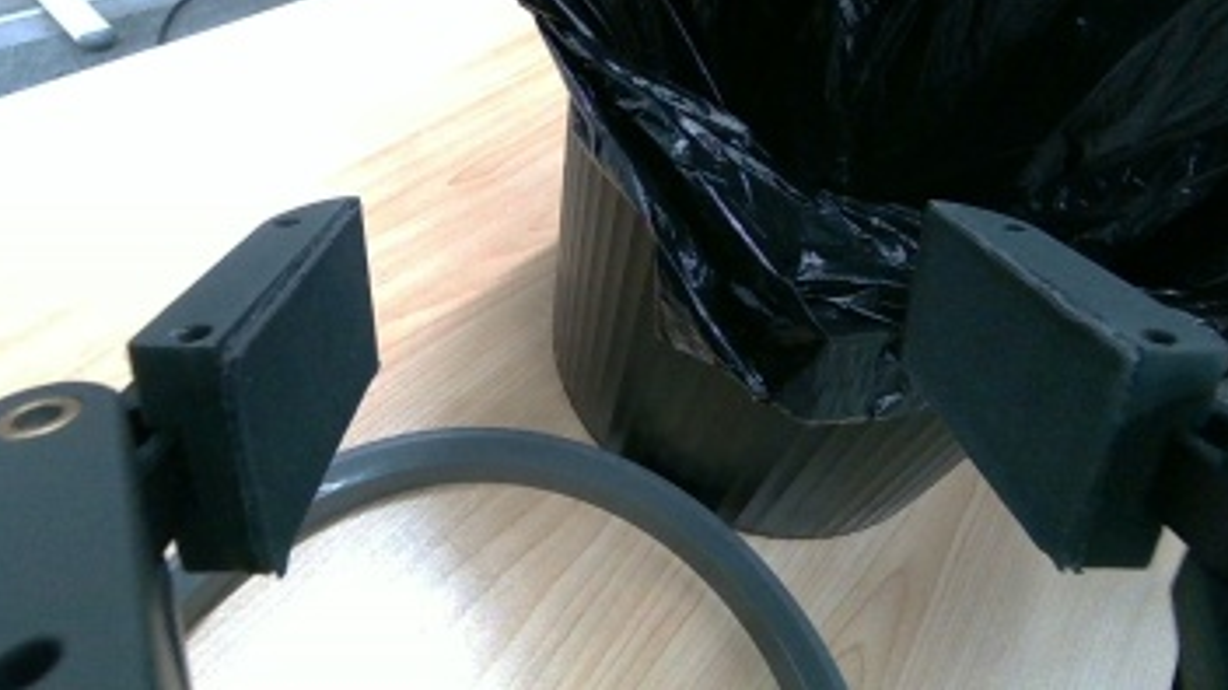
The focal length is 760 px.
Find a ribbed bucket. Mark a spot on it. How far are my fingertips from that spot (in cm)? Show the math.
Where the fingertips would meet: pixel (630, 235), depth ≈ 10.8 cm
Ribbed bucket: pixel (795, 481), depth ≈ 26.8 cm
Ahead = object depth - fingertip depth = 26.8 - 10.8 = 16.0 cm
Right of the fingertips ≈ 6.5 cm
Down from the fingertips ≈ 8.0 cm
Straight-line distance = √(ahead² + right² + down²) = √(16.0² + 6.5² + 8.0²) = 19.0 cm
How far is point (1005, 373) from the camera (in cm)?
8.7
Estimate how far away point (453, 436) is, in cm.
29.4
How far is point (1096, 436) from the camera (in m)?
0.07
